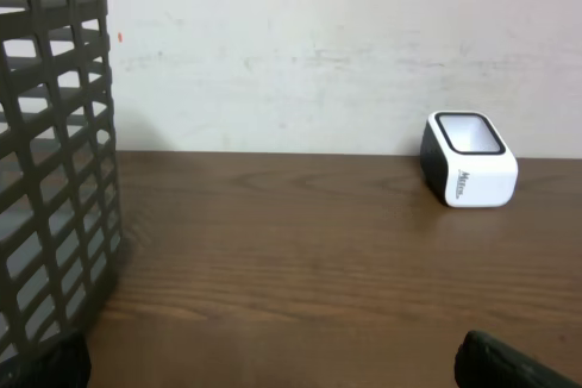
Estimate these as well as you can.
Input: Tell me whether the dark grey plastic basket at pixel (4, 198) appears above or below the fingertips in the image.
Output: Above.
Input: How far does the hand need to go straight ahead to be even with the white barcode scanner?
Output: 0.365 m.
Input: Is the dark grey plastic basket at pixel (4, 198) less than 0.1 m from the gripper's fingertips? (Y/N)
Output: N.
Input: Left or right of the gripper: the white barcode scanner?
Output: Right.
